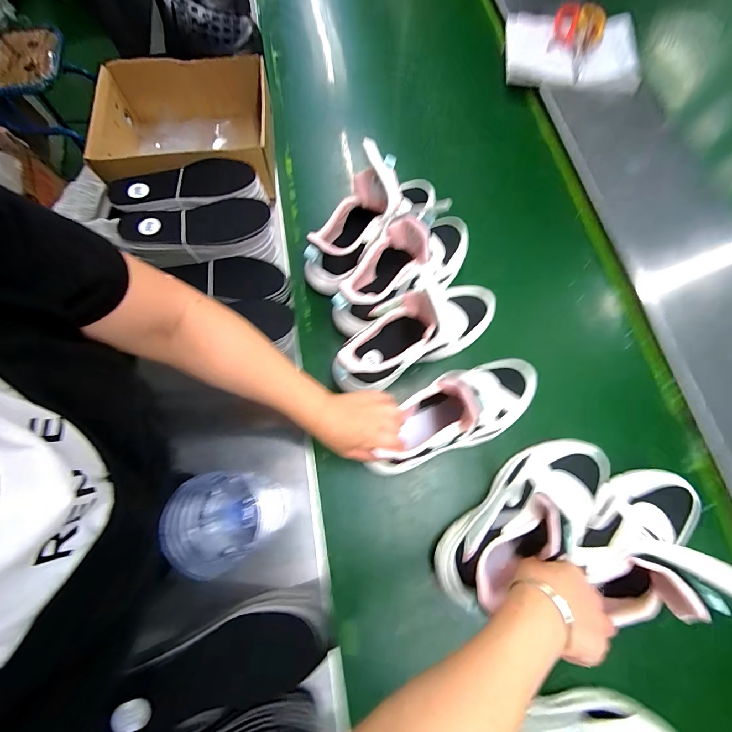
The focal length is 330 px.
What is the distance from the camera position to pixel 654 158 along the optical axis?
0.633 m

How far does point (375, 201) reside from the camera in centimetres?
50.8

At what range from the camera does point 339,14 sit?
134.8 cm

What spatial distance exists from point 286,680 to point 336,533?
0.157 metres

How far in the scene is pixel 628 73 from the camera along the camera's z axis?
66.6 cm

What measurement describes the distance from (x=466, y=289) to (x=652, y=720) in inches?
22.31

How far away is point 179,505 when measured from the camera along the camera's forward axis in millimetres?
364

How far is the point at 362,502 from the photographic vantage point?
47.5cm

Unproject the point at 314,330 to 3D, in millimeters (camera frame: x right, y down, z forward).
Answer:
(-87, -59, 559)

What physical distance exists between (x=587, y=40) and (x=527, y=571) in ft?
3.479

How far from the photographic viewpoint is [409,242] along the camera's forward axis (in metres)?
0.484

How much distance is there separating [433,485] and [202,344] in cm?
35.7

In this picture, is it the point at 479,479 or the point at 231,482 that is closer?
the point at 231,482

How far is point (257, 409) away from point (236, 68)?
1.993 ft

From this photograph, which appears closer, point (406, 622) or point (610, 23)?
point (406, 622)

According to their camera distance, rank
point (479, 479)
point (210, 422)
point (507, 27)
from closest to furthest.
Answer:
point (479, 479), point (210, 422), point (507, 27)

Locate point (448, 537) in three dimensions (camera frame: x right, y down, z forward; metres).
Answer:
(0.105, 0.218, 0.424)

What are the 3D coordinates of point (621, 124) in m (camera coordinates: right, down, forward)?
(0.507, -0.481, 0.663)

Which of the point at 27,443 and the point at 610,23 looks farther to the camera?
the point at 610,23

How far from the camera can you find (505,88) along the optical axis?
2.376 ft

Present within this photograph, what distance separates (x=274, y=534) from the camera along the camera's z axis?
43.9 centimetres

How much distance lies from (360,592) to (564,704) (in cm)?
25.7

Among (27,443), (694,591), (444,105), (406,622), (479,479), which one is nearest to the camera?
(27,443)
